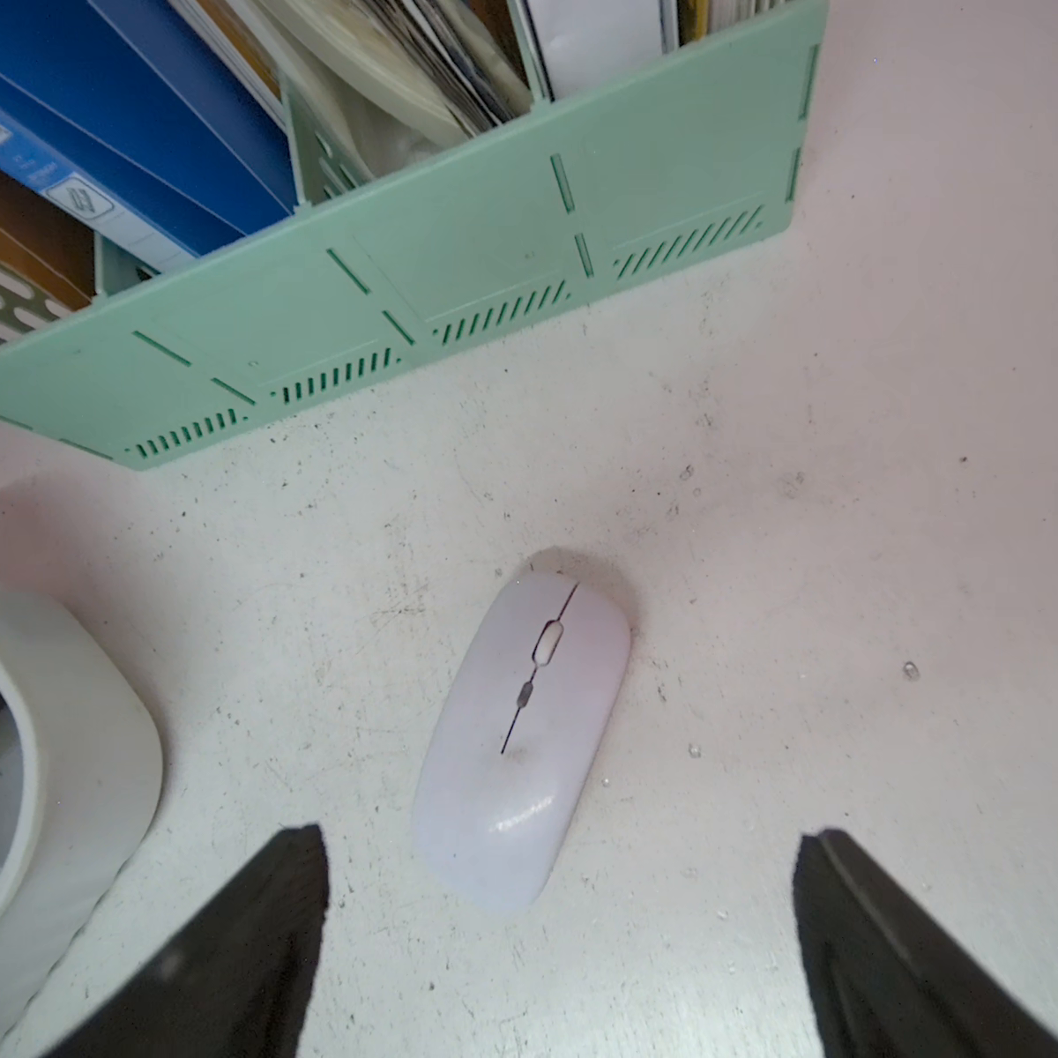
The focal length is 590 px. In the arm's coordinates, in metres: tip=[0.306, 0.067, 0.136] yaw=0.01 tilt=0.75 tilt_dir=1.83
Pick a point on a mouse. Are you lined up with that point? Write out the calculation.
Mouse: at (521, 725)
Going straight down, the gripper lands at: (653, 771)
Error right in the picture ≈ -0.043 m
Error up in the picture ≈ 0.015 m
Picture right, in the arm's axes = (cos(yaw), sin(yaw)) = (cos(0.01), sin(0.01)) = (1.000, 0.010)
Picture up, in the arm's axes = (-sin(yaw), cos(yaw)) = (-0.010, 1.000)
Move = error right × picture right + error up × picture up = -0.043 × (1.000, 0.010) + 0.015 × (-0.010, 1.000) = (-0.043, 0.015) m
Goal = tip + move = (0.306, 0.067) + (-0.043, 0.015) = (0.263, 0.082) m
Length of the move = √((-0.043)² + 0.015²) = 0.046 m
Lined up (within 0.02 m)? 0.046 ≥ 0.02, so no
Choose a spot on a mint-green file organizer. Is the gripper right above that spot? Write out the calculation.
Mint-green file organizer: at (638, 178)
Going straight down, the gripper lands at: (653, 771)
Error right in the picture ≈ 0.005 m (as if seen from straight overhead; perspective puts the point's pixel left of the landing spot)
Error up in the picture ≈ 0.186 m
Picture right, in the arm's axes = (cos(yaw), sin(yaw)) = (cos(0.01), sin(0.01)) = (1.000, 0.010)
Picture up, in the arm's axes = (-sin(yaw), cos(yaw)) = (-0.010, 1.000)
Move = error right × picture right + error up × picture up = 0.005 × (1.000, 0.010) + 0.186 × (-0.010, 1.000) = (0.003, 0.186) m
Goal = tip + move = (0.306, 0.067) + (0.003, 0.186) = (0.309, 0.253) m
Length of the move = √(0.003² + 0.186²) = 0.186 m
Lined up (within 0.02 m)? 0.186 ≥ 0.02, so no
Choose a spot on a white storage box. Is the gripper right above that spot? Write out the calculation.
White storage box: at (85, 729)
Going straight down, the gripper lands at: (653, 771)
Error right in the picture ≈ -0.210 m
Error up in the picture ≈ 0.010 m
Picture right, in the arm's axes = (cos(yaw), sin(yaw)) = (cos(0.01), sin(0.01)) = (1.000, 0.010)
Picture up, in the arm's axes = (-sin(yaw), cos(yaw)) = (-0.010, 1.000)
Move = error right × picture right + error up × picture up = -0.210 × (1.000, 0.010) + 0.010 × (-0.010, 1.000) = (-0.210, 0.008) m
Goal = tip + move = (0.306, 0.067) + (-0.210, 0.008) = (0.096, 0.075) m
Length of the move = √((-0.210)² + 0.008²) = 0.210 m
Lined up (within 0.02 m)? 0.210 ≥ 0.02, so no
